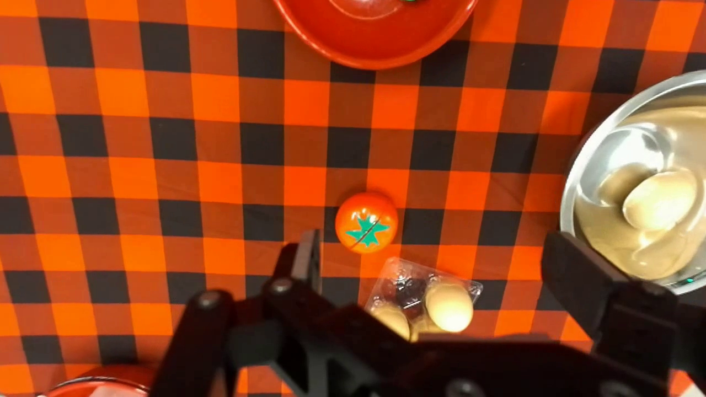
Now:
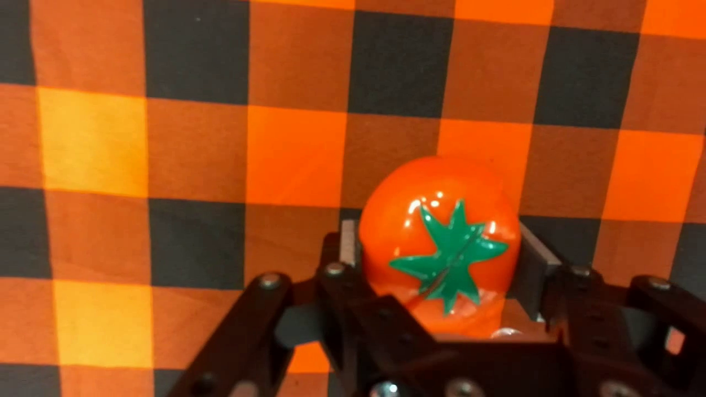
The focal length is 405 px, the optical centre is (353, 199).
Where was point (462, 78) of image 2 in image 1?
[376, 151]
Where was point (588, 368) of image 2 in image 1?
on the gripper
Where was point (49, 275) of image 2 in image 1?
[202, 236]
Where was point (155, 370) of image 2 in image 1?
[246, 276]
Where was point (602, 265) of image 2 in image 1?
[446, 229]
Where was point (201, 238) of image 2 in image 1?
[265, 220]
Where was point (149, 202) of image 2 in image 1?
[243, 205]
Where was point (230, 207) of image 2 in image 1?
[277, 207]
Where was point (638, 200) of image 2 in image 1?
[461, 201]
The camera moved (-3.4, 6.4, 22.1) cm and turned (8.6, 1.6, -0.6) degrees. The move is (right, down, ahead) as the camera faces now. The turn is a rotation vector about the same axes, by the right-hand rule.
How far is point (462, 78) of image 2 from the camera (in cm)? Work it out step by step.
In image 1: (376, 151)
Lens distortion: small
With the camera's turn undone = (376, 151) rotated by (-8.6, -1.6, 0.6) degrees = (365, 212)
Parallax in y = 212 - 78 = 134 px
Pixels from centre = 212 - 199 = 13 px
Depth = (focal length * move down - pixels from centre * move ahead) / parallax = (405 * 6.4 - 13 * 22.1) / 134 = (2592 - 287.3) / 134 = 2304.7 / 134 = 17.2 cm
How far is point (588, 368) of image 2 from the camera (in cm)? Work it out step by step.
In image 1: it moves with the camera, so can't triangulate
Estimated depth: about 7.8 cm
